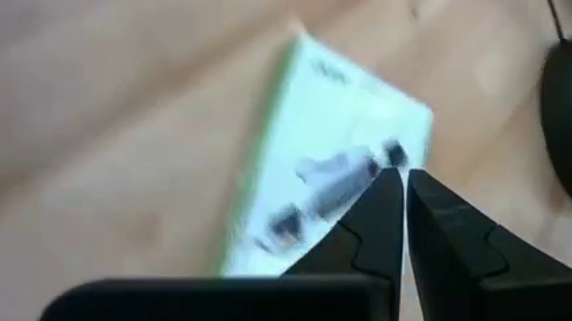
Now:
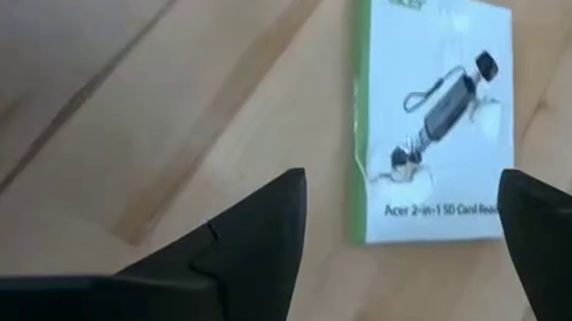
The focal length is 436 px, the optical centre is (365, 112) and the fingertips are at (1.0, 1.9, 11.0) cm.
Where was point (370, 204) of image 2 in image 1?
[231, 269]
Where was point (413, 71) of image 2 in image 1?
[317, 139]
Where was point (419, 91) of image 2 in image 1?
[316, 158]
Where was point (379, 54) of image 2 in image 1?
[287, 113]
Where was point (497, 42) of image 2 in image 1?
[412, 136]
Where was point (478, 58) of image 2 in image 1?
[389, 146]
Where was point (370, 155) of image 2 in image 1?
[247, 215]
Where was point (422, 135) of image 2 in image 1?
[308, 207]
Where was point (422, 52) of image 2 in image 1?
[332, 124]
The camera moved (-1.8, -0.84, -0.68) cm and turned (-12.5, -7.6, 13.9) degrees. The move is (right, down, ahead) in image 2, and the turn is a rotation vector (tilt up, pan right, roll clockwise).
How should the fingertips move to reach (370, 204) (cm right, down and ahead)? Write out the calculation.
In image 1: (231, 269)
Lens distortion: small
Corrected for the turn = (231, 269) rotated by (12.5, 7.6, -13.9) degrees = (324, 184)
Shift in x = 324 - 370 = -46 px
Pixels from centre = 324 - 365 = -41 px
Depth = (focal length · move right - pixels from centre · move ahead) / shift = (436 · (-1.8) - (-41) · (-0.68)) / (-46) = (-784.8 - 27.88) / (-46) = -812.68 / (-46) = 17.7 cm
Right of the camera = (x - centre x) · depth / focal length = (370 - 365) · 17.7 / 436 = 0.2 cm
Down from the camera = (y - centre y) · depth / focal length = (204 - 112) · 17.7 / 436 = 3.7 cm
From the fingertips = (right, down, depth) - fingertips = (0.2, 3.7, 17.7) - (1.0, 1.9, 11.0) = (-0.8, 1.8, 6.7) cm
Between the fingers? no
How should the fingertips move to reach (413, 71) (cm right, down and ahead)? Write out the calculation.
In image 1: (317, 139)
Lens distortion: small
Corrected for the turn = (317, 139) rotated by (12.5, 7.6, -13.9) degrees = (371, 48)
Shift in x = 371 - 413 = -42 px
Pixels from centre = 371 - 365 = 6 px
Depth = (focal length · move right - pixels from centre · move ahead) / shift = (436 · (-1.8) - 6 · (-0.68)) / (-42) = (-784.8 - (-4.08)) / (-42) = -780.72 / (-42) = 18.6 cm
Right of the camera = (x - centre x) · depth / focal length = (413 - 365) · 18.6 / 436 = 2.0 cm
Down from the camera = (y - centre y) · depth / focal length = (71 - 112) · 18.6 / 436 = -1.7 cm
From the fingertips = (right, down, depth) - fingertips = (2.0, -1.7, 18.6) - (1.0, 1.9, 11.0) = (1.0, -3.6, 7.6) cm
Between the fingers? no
